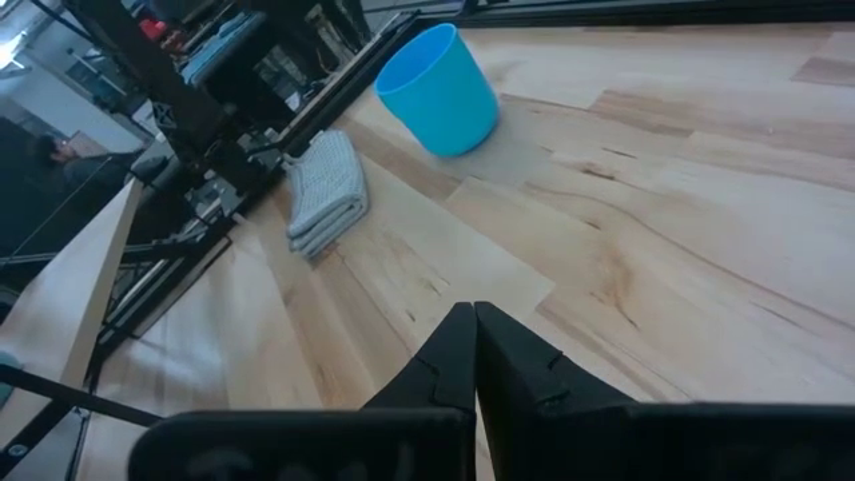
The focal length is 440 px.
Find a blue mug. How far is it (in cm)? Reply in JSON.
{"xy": [432, 87], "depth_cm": 35.1}
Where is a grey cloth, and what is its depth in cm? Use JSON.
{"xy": [325, 174], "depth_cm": 53.1}
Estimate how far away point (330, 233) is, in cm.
45.7
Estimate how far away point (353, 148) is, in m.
0.546
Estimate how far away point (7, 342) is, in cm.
39.8
